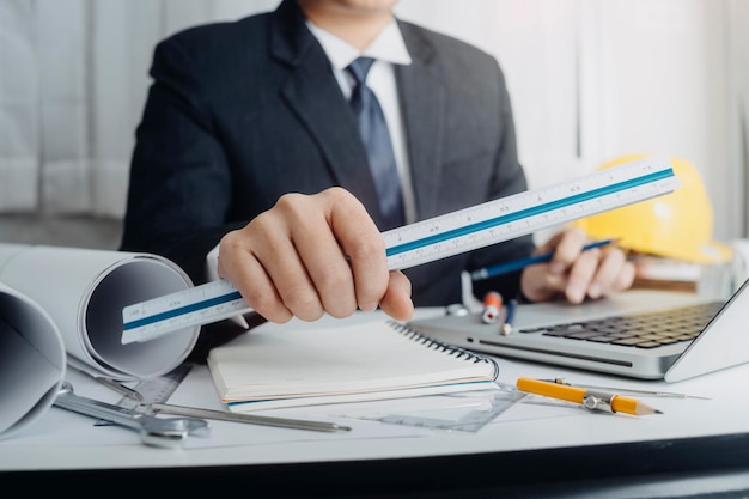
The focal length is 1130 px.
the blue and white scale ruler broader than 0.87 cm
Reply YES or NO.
YES.
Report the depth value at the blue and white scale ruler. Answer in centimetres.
65.8 cm.
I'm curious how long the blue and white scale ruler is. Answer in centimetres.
33.4 cm.
